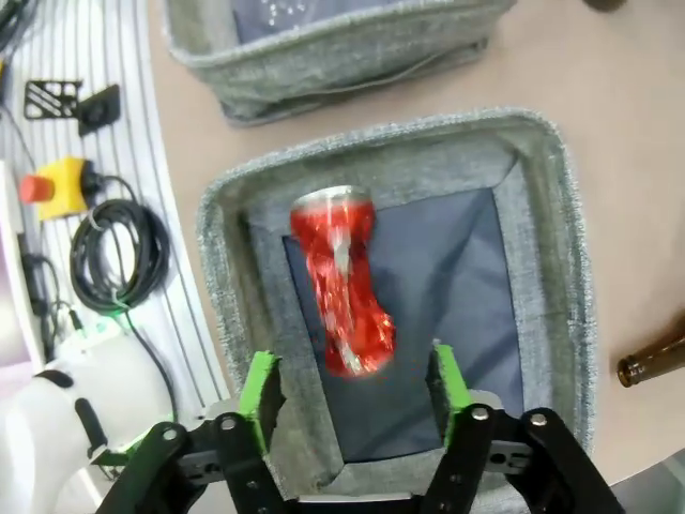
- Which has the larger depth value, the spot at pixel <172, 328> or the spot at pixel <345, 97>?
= spot at pixel <172, 328>
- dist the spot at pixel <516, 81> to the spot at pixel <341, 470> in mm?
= 352
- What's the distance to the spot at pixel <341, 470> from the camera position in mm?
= 305
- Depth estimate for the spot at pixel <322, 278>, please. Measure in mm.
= 237
